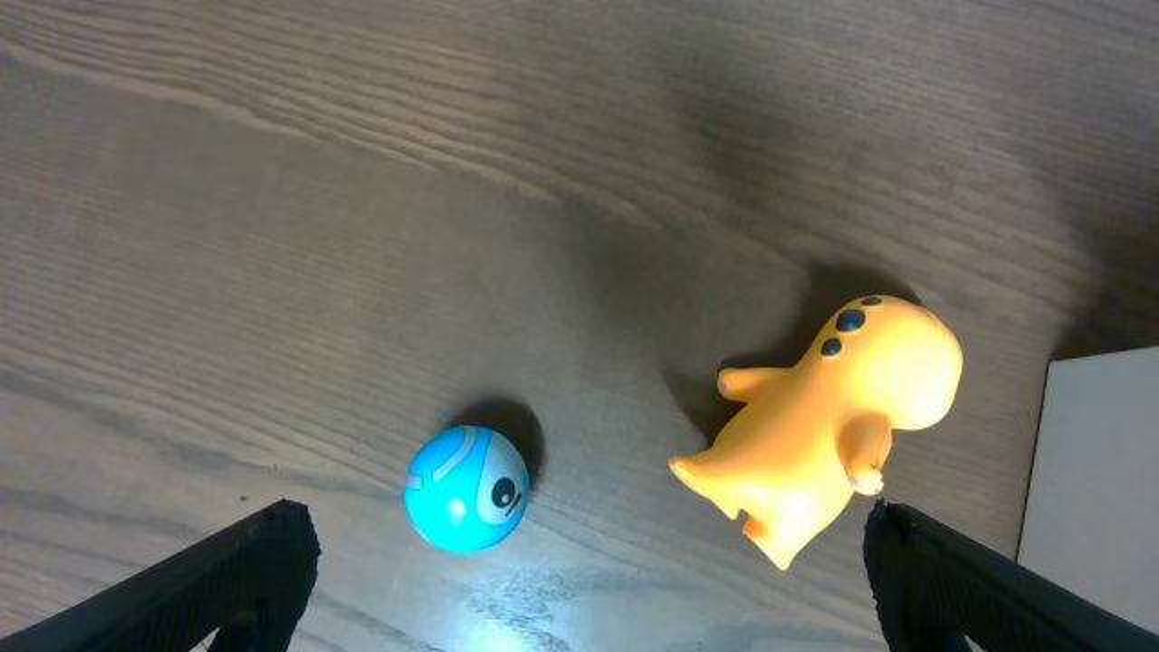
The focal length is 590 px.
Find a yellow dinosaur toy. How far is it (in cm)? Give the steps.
Position in the image: (799, 451)
Edge pixels: (726, 515), (913, 304)
Size in pixels = √((913 - 726)² + (515 - 304)²) = 282 px
Real size ≈ 13.2 cm
Depth = focal length · real size / size in pixels = 590 · 13.2 / 282 = 27.6 cm
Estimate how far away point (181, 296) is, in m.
0.343
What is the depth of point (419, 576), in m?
0.310
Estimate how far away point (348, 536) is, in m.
0.315
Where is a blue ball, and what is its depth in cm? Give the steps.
Position in the image: (468, 480)
Edge pixels: (422, 534), (512, 445)
Size in pixels = √((512 - 422)² + (534 - 445)²) = 127 px
Real size ≈ 5.6 cm
Depth = focal length · real size / size in pixels = 590 · 5.6 / 127 = 26.0 cm
